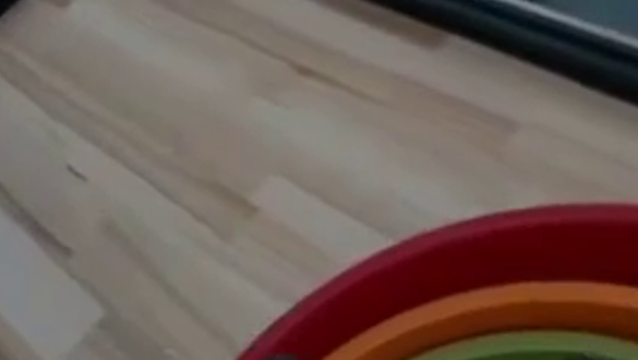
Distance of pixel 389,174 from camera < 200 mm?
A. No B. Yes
A.
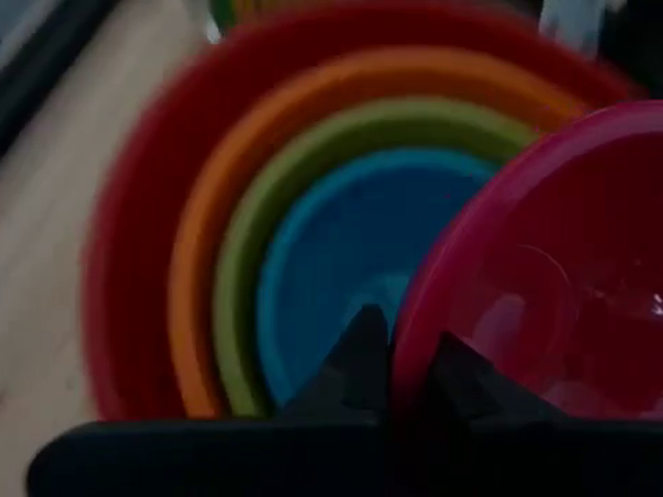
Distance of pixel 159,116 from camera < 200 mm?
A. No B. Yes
B.
